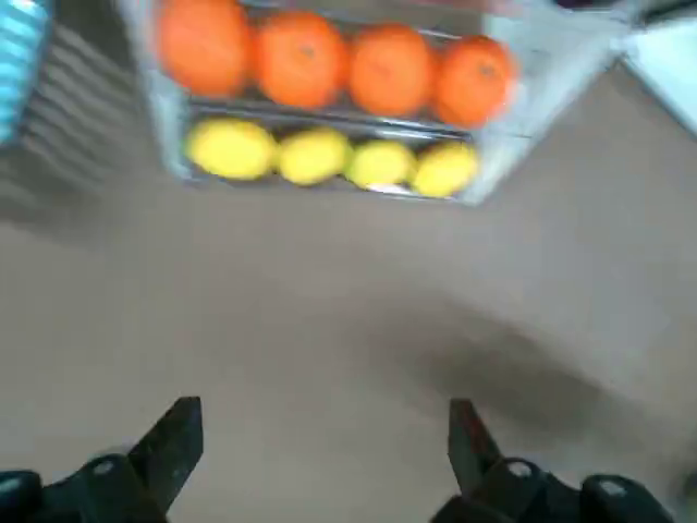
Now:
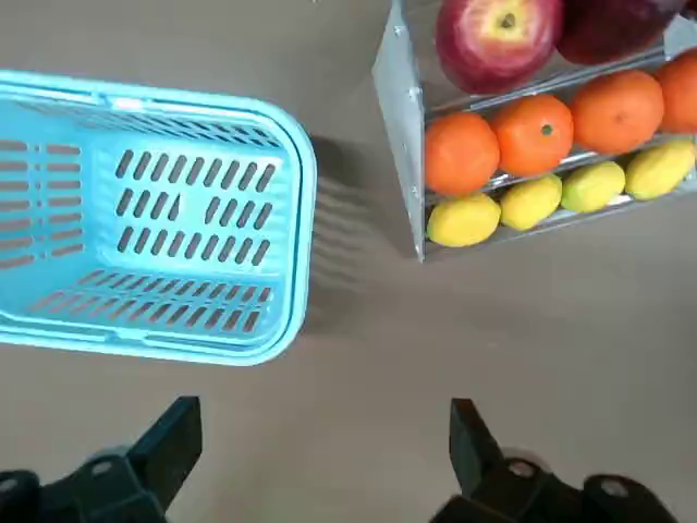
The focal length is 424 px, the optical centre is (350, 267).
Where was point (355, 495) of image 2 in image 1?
[35, 433]
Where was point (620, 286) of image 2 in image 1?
[383, 277]
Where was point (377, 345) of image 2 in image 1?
[104, 264]
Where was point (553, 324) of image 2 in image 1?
[310, 296]
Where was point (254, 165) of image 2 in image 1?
out of view
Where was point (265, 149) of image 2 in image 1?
out of view
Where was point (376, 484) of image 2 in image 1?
[66, 425]
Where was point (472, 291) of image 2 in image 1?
[231, 235]
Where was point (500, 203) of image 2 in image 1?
[279, 143]
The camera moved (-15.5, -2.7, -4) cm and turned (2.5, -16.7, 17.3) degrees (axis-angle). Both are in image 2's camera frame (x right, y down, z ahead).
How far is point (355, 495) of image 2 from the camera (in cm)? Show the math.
In image 1: (35, 433)
Lens distortion: small
Corrected for the turn = (35, 433) rotated by (-2.5, 16.7, -17.3) degrees = (246, 490)
Shift in x = 246 - 355 = -109 px
Pixels from centre = 246 - 350 = -104 px
Depth = (focal length · move right - pixels from centre · move ahead) / shift = (424 · (-15.5) - (-104) · (-4)) / (-109) = (-6572 - 416) / (-109) = -6988 / (-109) = 64.1 cm
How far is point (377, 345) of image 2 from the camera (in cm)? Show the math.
In image 1: (104, 264)
Lens distortion: small
Corrected for the turn = (104, 264) rotated by (-2.5, 16.7, -17.3) degrees = (258, 330)
Shift in x = 258 - 377 = -119 px
Pixels from centre = 258 - 350 = -92 px
Depth = (focal length · move right - pixels from centre · move ahead) / shift = (424 · (-15.5) - (-92) · (-4)) / (-119) = (-6572 - 368) / (-119) = -6940 / (-119) = 58.3 cm
